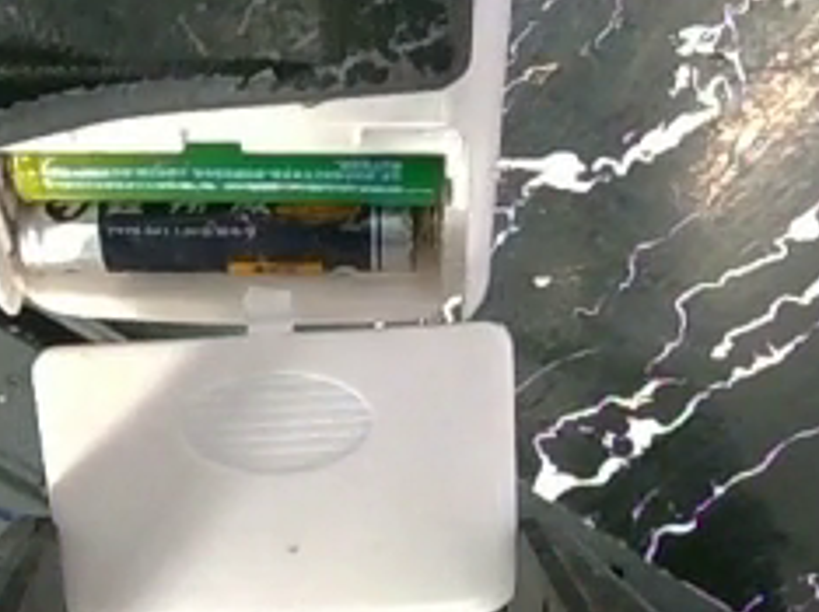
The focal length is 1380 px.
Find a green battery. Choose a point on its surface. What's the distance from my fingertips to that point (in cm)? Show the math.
Where the fingertips would meet: pixel (302, 554), depth: about 14.9 cm
Green battery: pixel (208, 169), depth: about 12.8 cm
Forward = object depth - fingertip depth = 12.8 - 14.9 = -2.1 cm
Right of the fingertips: about -0.9 cm
Down from the fingertips: about -3.9 cm
Straight-line distance = sqrt(forward^2 + right^2 + down^2) = sqrt((-2.1)^2 + (-0.9)^2 + (-3.9)^2) = 4.5 cm
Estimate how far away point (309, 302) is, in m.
0.145
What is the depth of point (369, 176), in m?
0.128
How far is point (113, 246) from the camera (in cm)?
14.4
